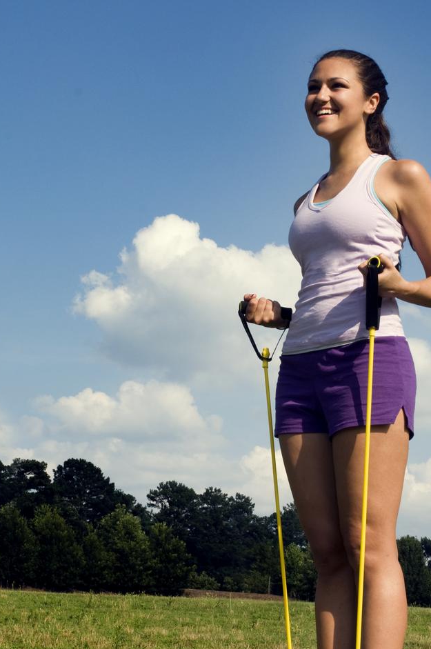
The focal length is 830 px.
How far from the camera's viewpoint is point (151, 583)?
182 ft

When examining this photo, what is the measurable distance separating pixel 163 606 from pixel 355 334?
17518 millimetres

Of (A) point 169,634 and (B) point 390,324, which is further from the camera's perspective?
(A) point 169,634

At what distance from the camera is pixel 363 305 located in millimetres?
3406

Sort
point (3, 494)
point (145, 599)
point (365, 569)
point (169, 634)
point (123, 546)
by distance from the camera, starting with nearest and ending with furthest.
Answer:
1. point (365, 569)
2. point (169, 634)
3. point (145, 599)
4. point (123, 546)
5. point (3, 494)

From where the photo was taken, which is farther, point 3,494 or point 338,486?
point 3,494

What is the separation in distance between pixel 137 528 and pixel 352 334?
192 feet

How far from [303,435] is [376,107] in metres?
1.50

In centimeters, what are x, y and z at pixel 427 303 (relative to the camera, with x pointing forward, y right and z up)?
(343, 86, 8)

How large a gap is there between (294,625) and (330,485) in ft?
31.7

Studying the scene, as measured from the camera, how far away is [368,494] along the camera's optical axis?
3.26 metres

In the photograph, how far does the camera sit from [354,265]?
346cm

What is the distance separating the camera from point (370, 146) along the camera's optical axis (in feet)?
12.5

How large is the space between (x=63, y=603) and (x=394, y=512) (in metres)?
14.2

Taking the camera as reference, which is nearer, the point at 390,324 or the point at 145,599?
the point at 390,324

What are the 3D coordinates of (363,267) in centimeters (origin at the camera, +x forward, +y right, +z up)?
(328, 58, 22)

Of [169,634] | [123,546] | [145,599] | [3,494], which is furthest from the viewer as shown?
[3,494]

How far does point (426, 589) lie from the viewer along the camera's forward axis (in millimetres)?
69225

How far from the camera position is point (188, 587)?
65.3 meters

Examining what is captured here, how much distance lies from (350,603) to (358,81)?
222cm

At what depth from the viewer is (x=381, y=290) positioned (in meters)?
3.33

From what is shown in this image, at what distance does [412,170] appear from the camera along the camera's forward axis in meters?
3.49

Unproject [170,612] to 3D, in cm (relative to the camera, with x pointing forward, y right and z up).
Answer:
(1595, -88, -567)
